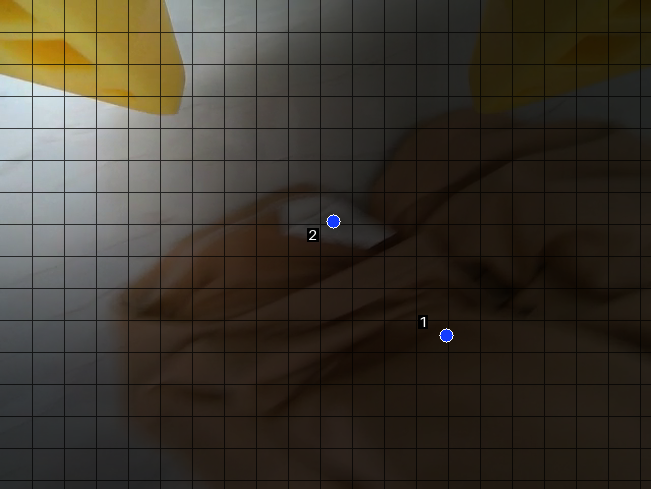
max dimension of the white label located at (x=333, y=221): 0.040 meters
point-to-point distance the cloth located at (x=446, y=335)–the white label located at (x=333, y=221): 0.054 meters
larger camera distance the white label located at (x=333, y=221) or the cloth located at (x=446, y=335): the white label
